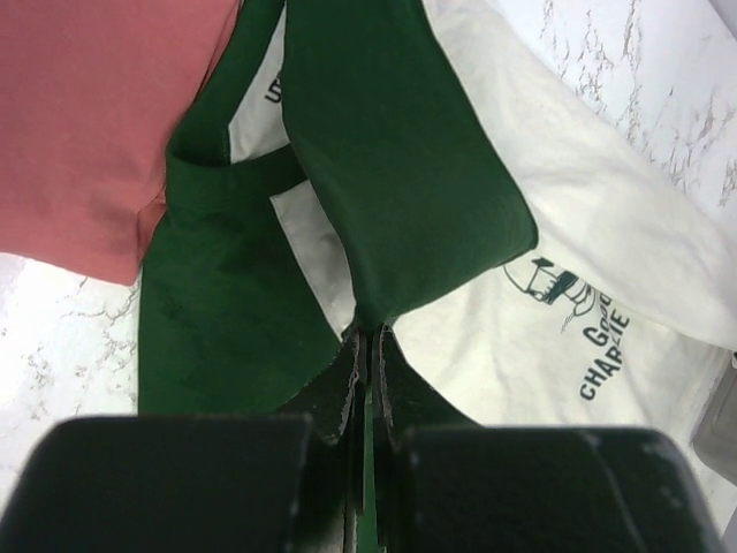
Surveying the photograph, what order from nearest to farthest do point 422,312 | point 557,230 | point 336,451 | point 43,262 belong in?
point 336,451 < point 43,262 < point 422,312 < point 557,230

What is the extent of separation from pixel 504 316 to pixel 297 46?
270 mm

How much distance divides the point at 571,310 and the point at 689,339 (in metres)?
0.211

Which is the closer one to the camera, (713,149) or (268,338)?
(268,338)

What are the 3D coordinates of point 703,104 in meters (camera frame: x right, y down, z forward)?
(0.332, -0.176, 0.452)

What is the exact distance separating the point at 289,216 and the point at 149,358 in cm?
12.6

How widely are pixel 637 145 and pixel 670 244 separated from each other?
0.361ft

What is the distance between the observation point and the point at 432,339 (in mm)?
371

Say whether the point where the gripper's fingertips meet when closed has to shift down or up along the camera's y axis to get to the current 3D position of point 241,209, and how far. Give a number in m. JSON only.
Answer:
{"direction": "up", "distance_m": 0.061}

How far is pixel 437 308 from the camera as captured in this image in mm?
366

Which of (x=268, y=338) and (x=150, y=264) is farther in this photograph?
(x=268, y=338)

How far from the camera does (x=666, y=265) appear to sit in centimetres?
45.9

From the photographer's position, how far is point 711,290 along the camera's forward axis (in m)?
0.487

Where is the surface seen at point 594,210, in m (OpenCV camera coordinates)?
(0.198, -0.061, 0.404)

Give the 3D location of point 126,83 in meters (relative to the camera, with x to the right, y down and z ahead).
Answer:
(-0.126, -0.099, 0.226)

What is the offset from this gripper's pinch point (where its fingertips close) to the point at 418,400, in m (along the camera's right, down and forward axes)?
(0.010, 0.004, -0.065)

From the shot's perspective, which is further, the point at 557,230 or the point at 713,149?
the point at 713,149

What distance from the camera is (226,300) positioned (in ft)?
0.952

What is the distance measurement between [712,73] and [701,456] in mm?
467

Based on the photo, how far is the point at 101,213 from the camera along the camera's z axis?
23.1cm

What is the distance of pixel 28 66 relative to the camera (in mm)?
206

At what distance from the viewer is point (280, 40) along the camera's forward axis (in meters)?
0.274

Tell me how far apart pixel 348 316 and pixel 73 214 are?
0.182 meters

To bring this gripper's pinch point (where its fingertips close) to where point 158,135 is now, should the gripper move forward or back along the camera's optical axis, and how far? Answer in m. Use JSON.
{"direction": "forward", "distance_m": 0.086}

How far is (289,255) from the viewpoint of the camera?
0.997 feet

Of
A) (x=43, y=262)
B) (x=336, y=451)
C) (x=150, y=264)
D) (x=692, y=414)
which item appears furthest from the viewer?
(x=692, y=414)

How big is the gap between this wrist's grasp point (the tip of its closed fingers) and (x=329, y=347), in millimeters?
185
